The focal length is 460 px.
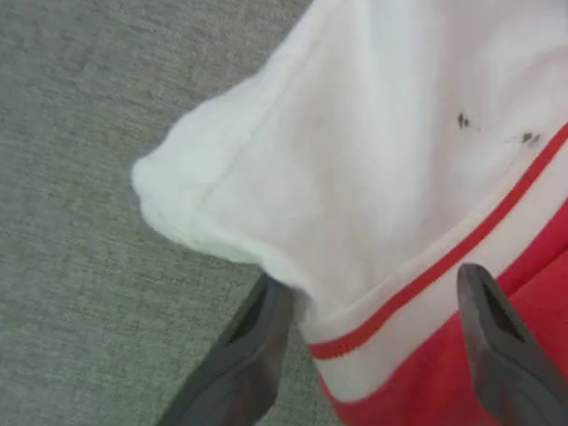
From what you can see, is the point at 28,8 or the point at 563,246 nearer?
the point at 563,246

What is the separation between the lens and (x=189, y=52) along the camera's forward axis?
0.133 metres

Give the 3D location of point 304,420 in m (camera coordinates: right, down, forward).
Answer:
(0.005, 0.054, 0.121)

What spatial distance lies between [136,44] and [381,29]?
0.213 ft

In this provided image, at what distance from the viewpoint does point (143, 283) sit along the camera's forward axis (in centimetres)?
12.5

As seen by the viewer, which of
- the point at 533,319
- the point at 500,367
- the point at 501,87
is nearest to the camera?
the point at 500,367

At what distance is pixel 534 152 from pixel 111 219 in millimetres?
110

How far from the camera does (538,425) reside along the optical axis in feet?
0.197

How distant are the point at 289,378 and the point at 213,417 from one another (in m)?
0.054

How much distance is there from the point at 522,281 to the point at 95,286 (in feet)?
0.344

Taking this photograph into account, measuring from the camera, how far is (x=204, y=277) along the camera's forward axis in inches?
4.91

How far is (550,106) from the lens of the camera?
0.116 meters

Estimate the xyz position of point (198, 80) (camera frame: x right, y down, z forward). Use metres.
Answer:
(-0.022, -0.035, 0.132)

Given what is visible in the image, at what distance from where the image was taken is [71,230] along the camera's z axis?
12.7 cm

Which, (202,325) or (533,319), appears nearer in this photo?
(533,319)

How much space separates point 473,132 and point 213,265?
7.8cm

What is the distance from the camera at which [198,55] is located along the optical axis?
5.23 inches

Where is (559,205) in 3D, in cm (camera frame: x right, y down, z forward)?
(6.8, -0.2, 10.5)

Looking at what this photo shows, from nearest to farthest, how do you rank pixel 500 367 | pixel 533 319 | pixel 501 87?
pixel 500 367 < pixel 533 319 < pixel 501 87

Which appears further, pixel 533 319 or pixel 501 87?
pixel 501 87

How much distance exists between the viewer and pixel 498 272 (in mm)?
106

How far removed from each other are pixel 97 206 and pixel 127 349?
0.036 metres

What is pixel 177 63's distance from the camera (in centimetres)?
13.2
